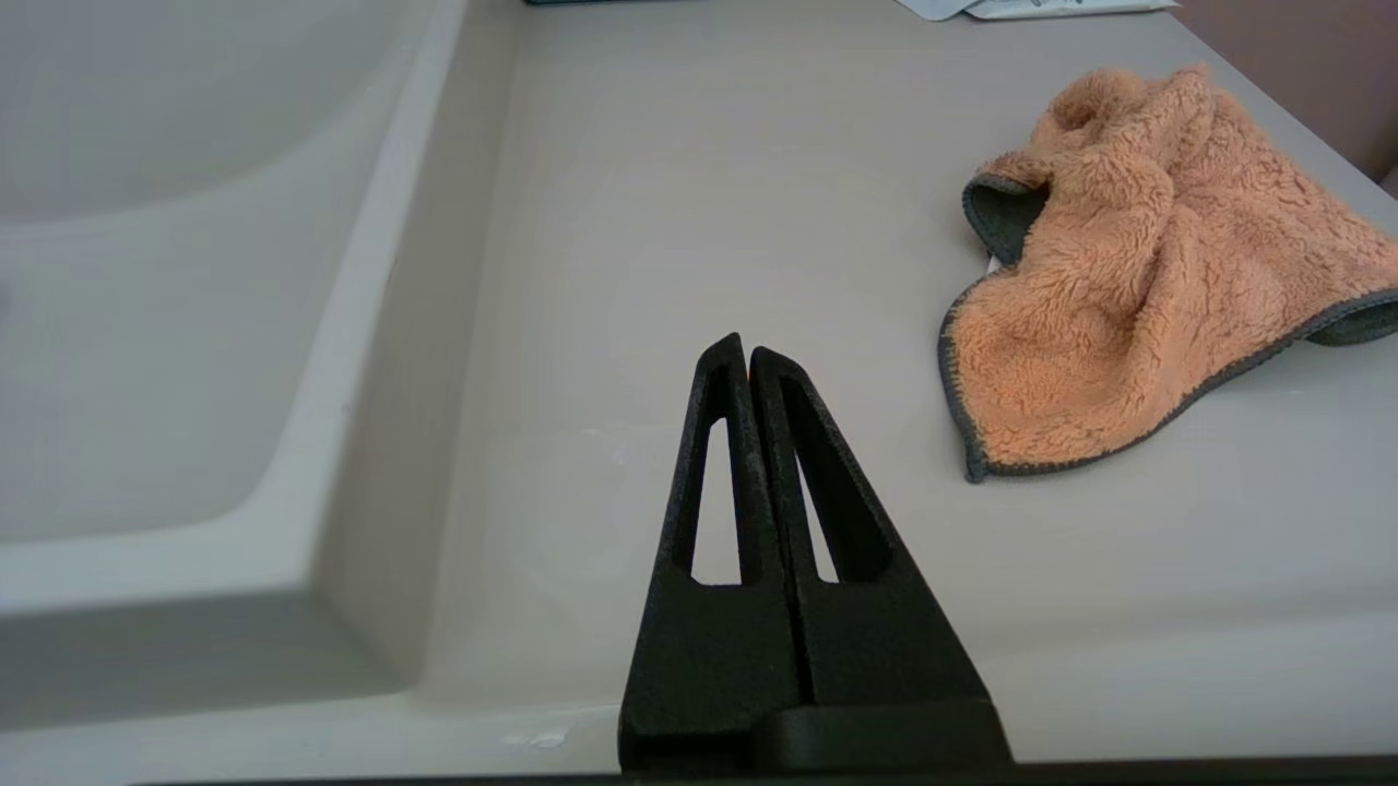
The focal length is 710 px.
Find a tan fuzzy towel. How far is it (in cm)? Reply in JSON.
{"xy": [1159, 274], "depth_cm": 22.5}
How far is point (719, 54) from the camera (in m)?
0.361
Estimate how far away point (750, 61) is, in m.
0.356
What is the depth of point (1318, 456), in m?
0.212
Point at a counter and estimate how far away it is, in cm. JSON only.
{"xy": [765, 195], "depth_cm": 29.2}
